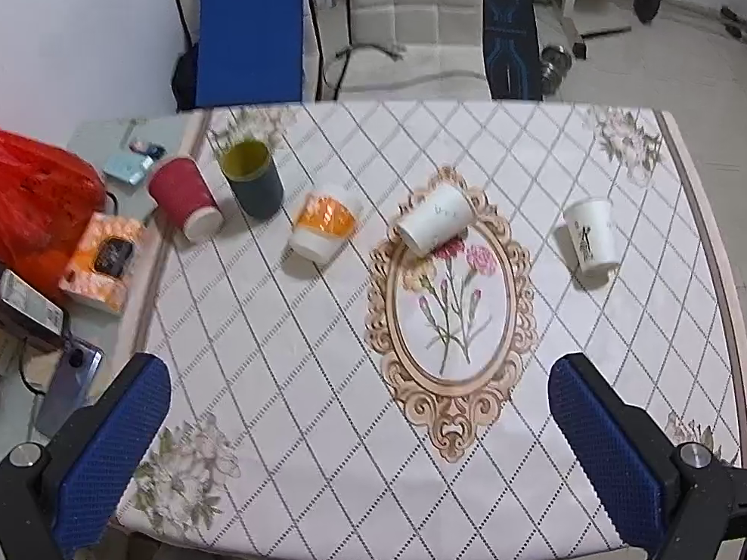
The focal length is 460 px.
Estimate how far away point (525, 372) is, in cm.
51.0
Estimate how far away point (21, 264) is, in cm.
54.5
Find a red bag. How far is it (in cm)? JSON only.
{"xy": [27, 199], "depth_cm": 55.6}
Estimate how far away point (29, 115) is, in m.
0.694
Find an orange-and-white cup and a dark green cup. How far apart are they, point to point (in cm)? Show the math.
Orange-and-white cup: at (325, 220), depth ≈ 57.7 cm
Dark green cup: at (249, 168), depth ≈ 62.5 cm
Offset across the image ≈ 12.9 cm
Depth offset = 62.5 − 57.7 = 4.8 cm
Total distance = √(offset across the image² + depth offset²) = √(12.9² + 4.8²) = 13.8 cm
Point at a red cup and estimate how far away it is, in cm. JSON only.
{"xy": [178, 189], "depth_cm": 62.2}
